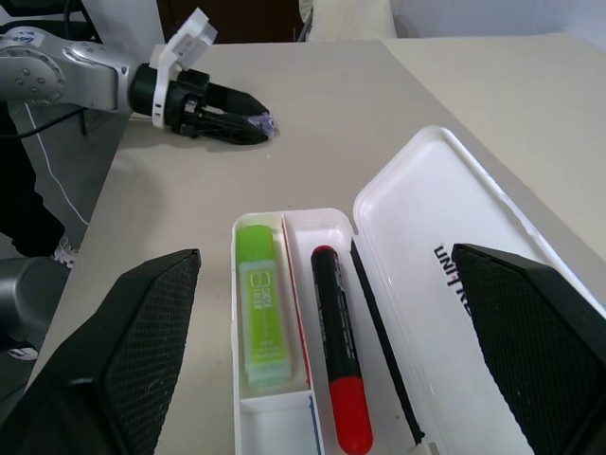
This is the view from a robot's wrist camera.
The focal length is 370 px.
From this view, does the green marker @ [268, 360] appear wider than 1 centimeter? Reply YES or NO.
Answer:
YES
if the fingers only open to 1 centimeter, is the lid too wide for them? Reply YES or NO.
Answer:
YES
Keeping the red marker @ [350, 409] where it is, which way must the lid be moved to reach it, right or left?
Answer:
Right
